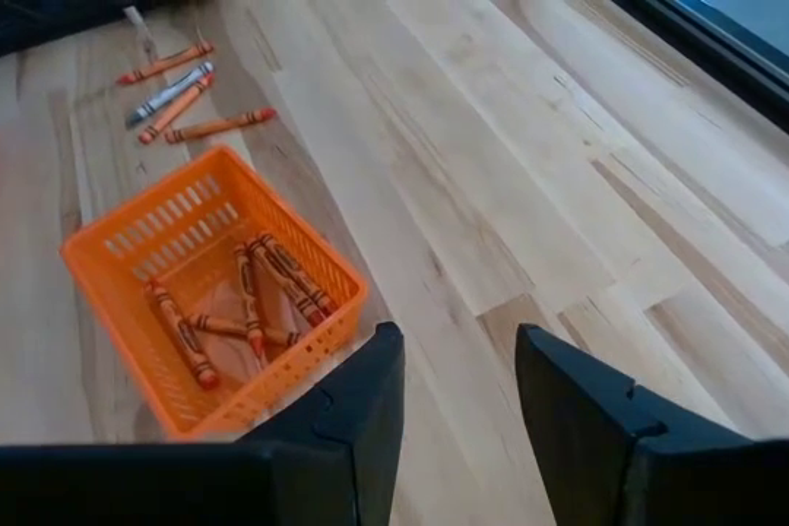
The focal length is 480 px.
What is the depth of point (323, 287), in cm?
29.1
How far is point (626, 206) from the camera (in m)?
0.323
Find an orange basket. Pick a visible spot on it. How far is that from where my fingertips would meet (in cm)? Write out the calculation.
Where the fingertips would meet: pixel (468, 343), depth ≈ 10.9 cm
Orange basket: pixel (168, 235), depth ≈ 30.6 cm
Ahead = object depth − fingertip depth = 30.6 − 10.9 = 19.7 cm
Right of the fingertips ≈ -17.5 cm
Down from the fingertips ≈ -3.6 cm
Straight-line distance = √(ahead² + right² + down²) = √(19.7² + (-17.5)² + (-3.6)²) = 26.6 cm
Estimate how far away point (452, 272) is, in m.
0.307
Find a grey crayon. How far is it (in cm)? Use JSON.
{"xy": [161, 100], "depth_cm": 41.0}
